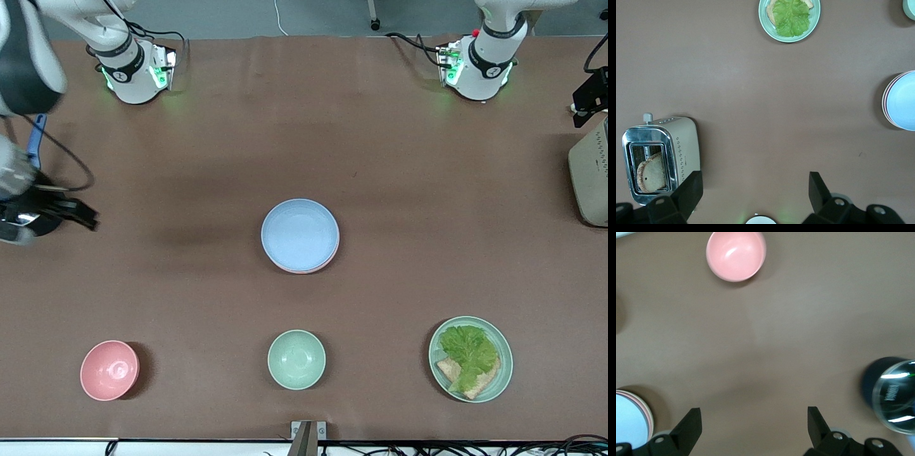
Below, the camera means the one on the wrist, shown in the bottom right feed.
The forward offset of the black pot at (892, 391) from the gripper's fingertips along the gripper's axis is 8.7 inches.
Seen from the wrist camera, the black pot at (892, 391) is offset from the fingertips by 11.4 inches right.
